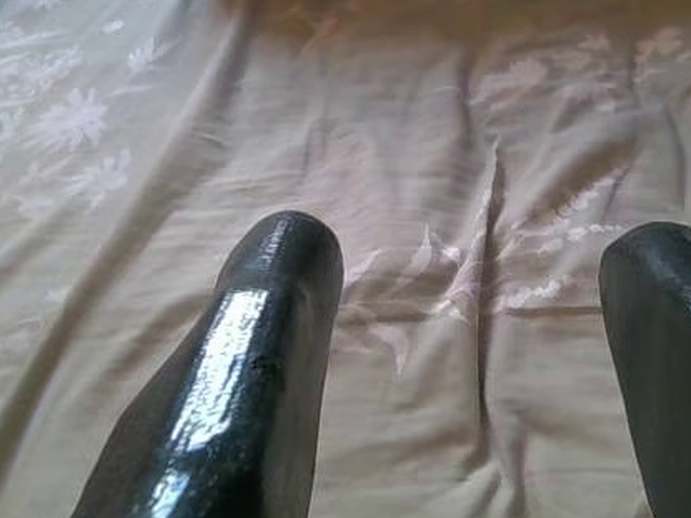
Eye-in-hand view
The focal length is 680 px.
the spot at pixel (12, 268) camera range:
0.520 m
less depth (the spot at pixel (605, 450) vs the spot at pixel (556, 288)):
the spot at pixel (605, 450)
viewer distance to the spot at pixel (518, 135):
0.486 m
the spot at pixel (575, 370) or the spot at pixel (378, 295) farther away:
the spot at pixel (378, 295)
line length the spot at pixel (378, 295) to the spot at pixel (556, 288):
0.108 m
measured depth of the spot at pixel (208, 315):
0.076 m
